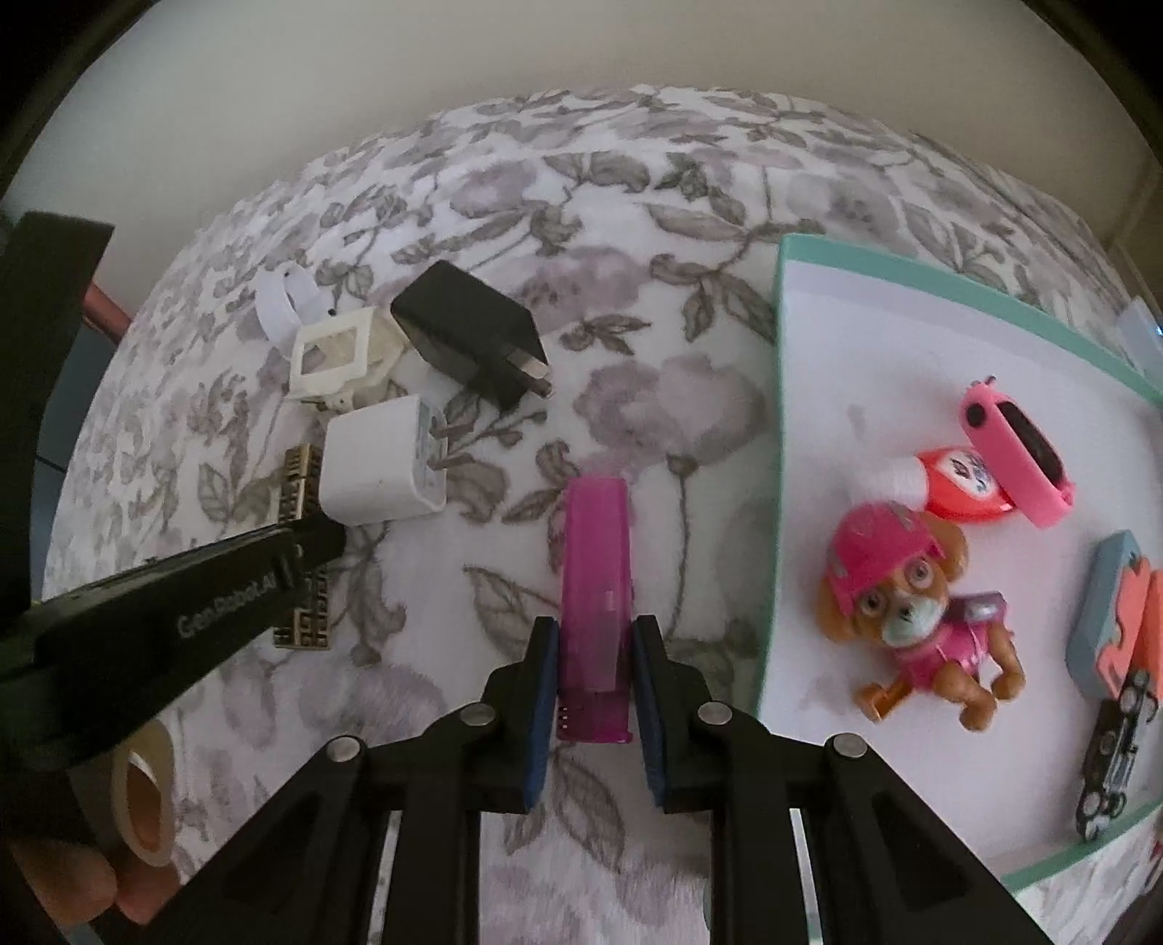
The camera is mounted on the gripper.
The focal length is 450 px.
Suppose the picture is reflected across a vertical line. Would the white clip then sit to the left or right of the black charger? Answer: right
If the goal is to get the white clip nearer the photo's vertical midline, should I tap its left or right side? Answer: left
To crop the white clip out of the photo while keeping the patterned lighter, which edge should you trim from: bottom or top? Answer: top
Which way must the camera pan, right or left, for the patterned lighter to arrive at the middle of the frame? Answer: left
